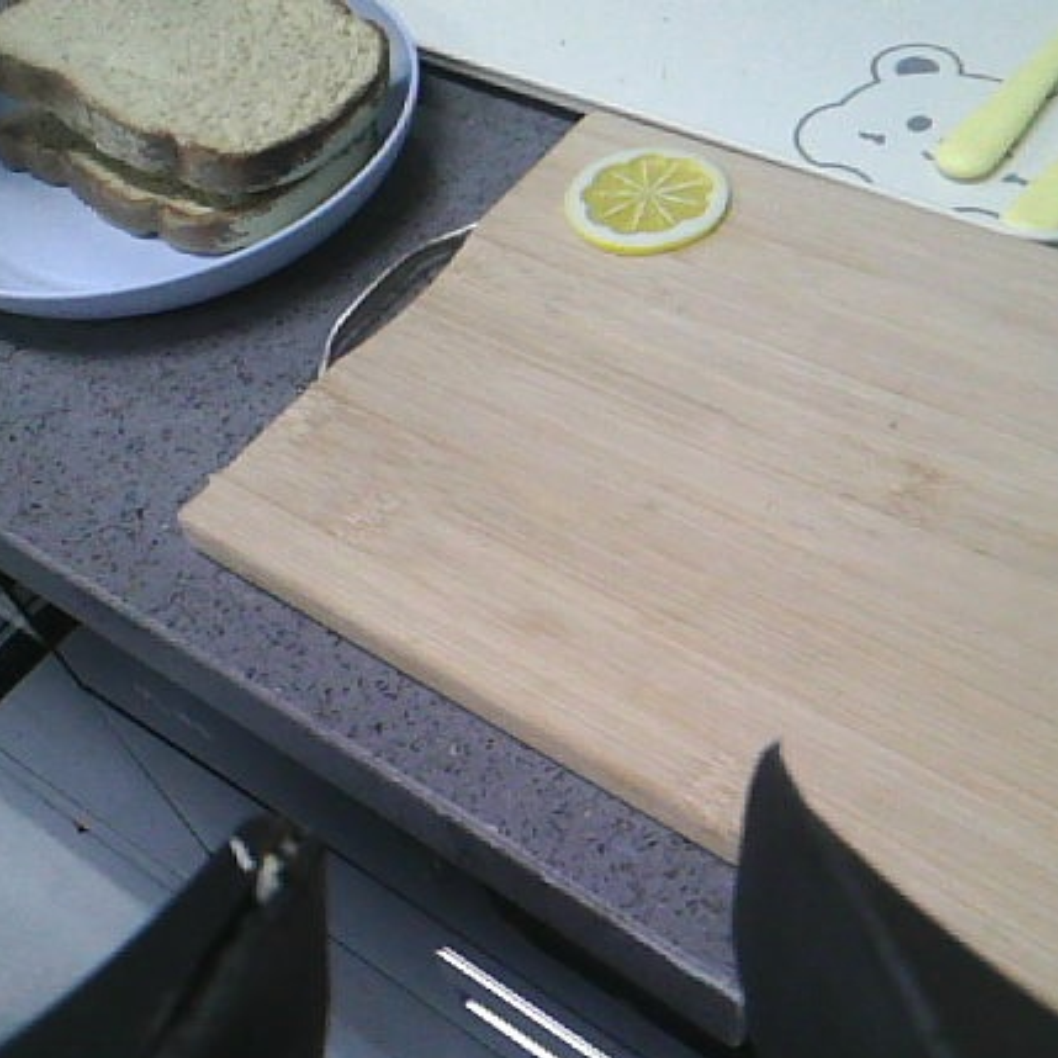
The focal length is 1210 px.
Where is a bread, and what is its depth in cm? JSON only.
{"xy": [223, 97], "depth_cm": 44.8}
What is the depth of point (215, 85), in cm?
45.1
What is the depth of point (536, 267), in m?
0.427
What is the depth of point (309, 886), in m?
0.100
